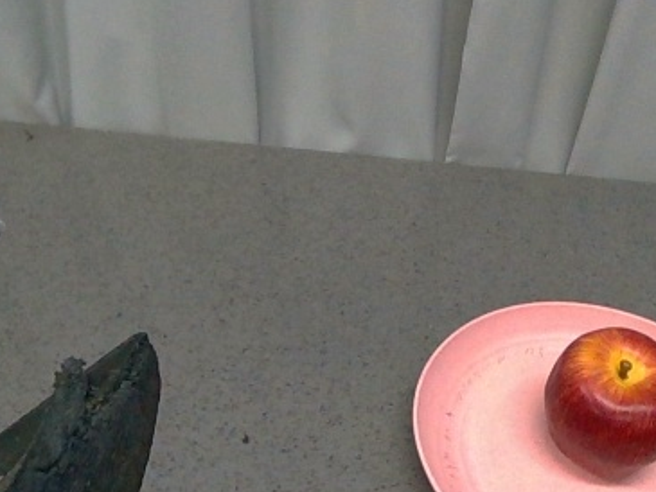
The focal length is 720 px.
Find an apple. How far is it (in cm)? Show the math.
Location: (615, 385)
Edge pixels: (574, 462), (655, 341)
Size in the image = sqrt((655 - 574)**2 + (462 - 341)**2) = 146 px
True size ~ 8.3 cm
Distance from the camera = focal length * true size / size in the image = 720 * 8.3 / 146 = 40.9 cm
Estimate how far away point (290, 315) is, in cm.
53.8
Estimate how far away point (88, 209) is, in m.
0.645
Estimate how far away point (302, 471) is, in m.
0.421
